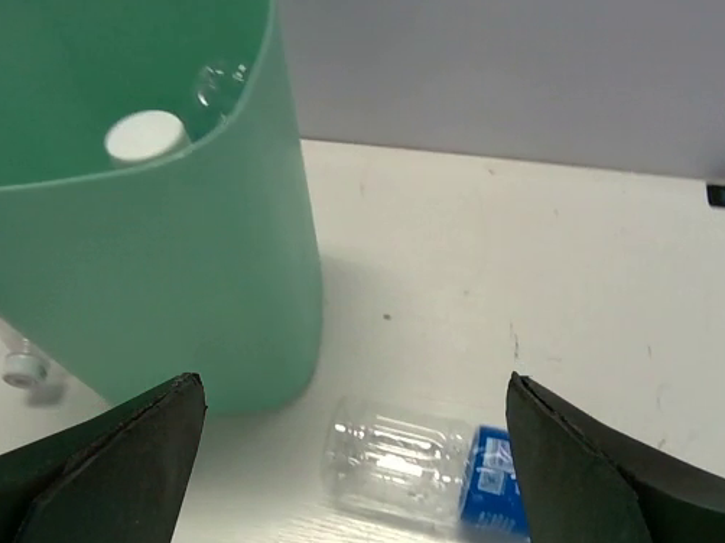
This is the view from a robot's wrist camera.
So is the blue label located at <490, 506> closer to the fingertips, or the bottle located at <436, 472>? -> the blue label
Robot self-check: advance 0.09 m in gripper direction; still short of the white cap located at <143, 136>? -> yep
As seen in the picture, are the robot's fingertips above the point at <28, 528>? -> yep
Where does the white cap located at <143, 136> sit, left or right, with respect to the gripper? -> left
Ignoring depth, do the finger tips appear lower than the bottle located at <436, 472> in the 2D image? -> nope
